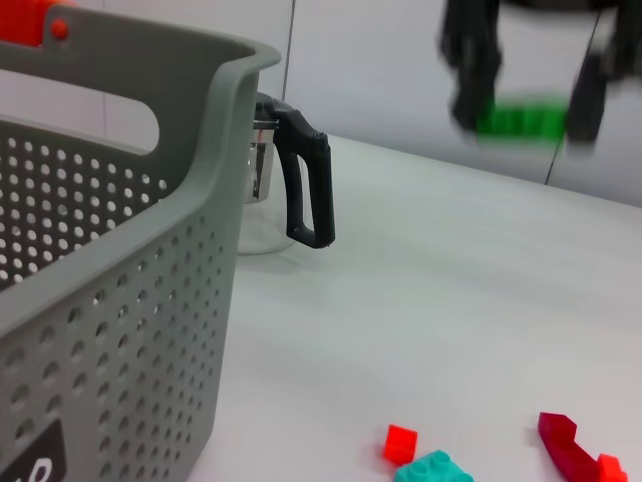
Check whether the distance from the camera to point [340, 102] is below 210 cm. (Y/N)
Y

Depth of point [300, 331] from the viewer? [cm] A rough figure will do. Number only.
41

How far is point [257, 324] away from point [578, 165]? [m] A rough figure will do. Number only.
0.56

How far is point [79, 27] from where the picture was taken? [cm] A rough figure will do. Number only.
29

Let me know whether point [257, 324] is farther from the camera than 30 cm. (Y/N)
Y

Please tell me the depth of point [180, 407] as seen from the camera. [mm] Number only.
243

